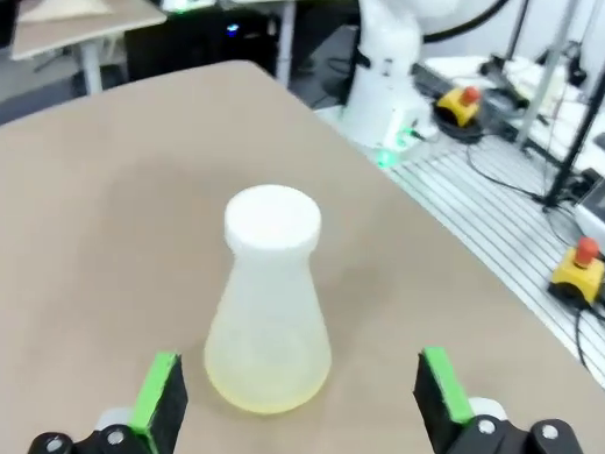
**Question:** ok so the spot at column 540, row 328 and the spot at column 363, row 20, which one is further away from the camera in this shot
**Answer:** The spot at column 363, row 20.

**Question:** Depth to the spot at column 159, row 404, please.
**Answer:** 11 centimetres.

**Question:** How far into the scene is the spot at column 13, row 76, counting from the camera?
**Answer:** 290 centimetres.

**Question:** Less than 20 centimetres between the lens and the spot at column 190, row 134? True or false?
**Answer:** False.

